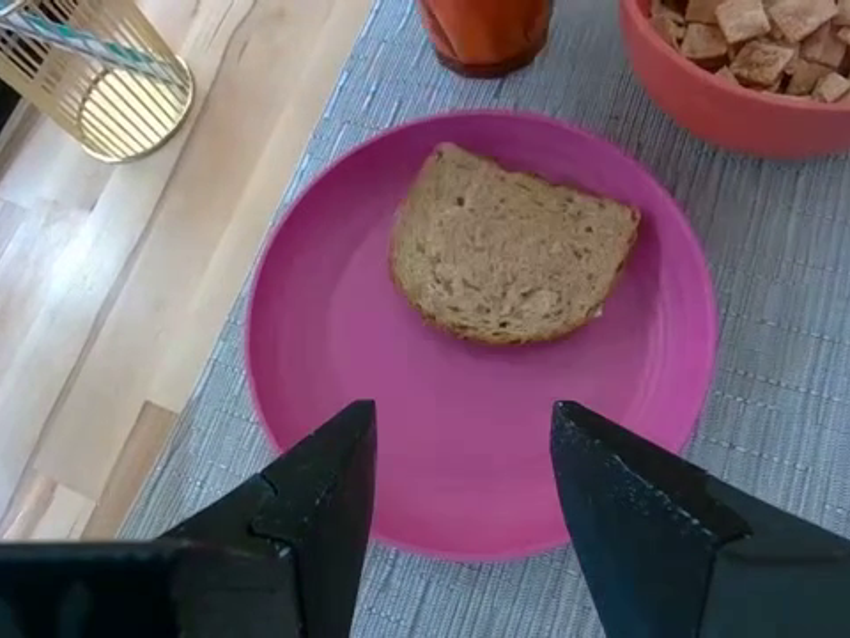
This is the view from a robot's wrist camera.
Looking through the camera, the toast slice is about 9.7 in away.
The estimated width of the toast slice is 3.9 in.
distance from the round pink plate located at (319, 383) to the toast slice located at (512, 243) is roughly 4.1 in
